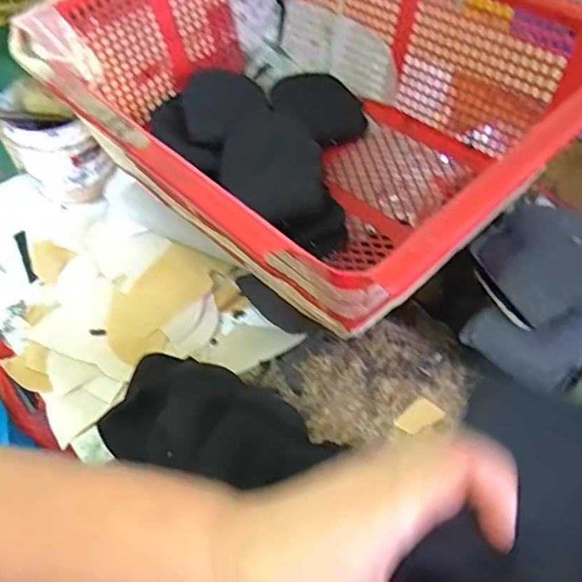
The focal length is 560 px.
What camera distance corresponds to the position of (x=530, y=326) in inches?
15.60

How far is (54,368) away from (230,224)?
0.704 feet

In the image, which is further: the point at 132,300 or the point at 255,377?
the point at 132,300

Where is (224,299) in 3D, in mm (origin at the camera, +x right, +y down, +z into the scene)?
(-63, 10, 522)

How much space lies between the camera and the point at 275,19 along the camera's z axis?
0.607 metres

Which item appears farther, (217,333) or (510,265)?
(217,333)

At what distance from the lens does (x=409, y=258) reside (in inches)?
11.25

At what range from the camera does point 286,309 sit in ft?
1.653

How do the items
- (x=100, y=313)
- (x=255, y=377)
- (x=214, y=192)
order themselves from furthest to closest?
(x=100, y=313) > (x=255, y=377) > (x=214, y=192)

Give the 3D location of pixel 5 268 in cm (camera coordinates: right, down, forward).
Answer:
(-28.4, -2.0, 55.3)

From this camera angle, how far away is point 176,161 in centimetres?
37.9

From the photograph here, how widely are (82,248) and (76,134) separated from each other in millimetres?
106

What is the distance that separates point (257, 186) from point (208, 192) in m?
0.084

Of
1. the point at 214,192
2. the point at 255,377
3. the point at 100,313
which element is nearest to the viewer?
the point at 214,192

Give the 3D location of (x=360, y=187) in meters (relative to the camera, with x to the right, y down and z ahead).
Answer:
(0.058, -0.085, 0.497)

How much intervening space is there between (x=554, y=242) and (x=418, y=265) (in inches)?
7.48

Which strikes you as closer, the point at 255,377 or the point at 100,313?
the point at 255,377

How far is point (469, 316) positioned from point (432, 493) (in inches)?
9.11

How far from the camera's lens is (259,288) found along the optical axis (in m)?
0.522

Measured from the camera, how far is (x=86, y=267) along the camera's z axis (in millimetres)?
545

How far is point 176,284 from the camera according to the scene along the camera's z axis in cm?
51.3

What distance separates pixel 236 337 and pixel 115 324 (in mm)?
109

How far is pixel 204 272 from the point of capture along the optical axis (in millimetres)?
519
